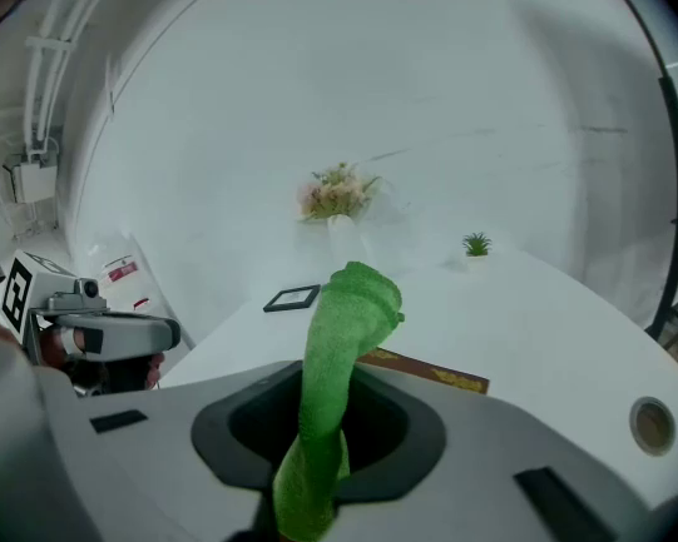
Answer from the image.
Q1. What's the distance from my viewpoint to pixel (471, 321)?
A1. 27.8 centimetres

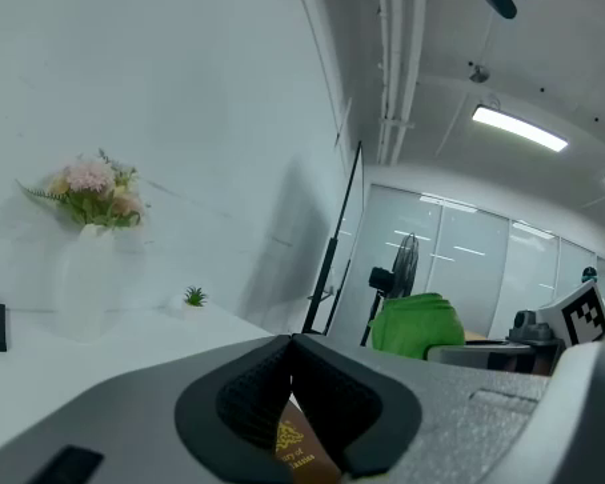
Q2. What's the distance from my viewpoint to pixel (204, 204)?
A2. 55.1 centimetres

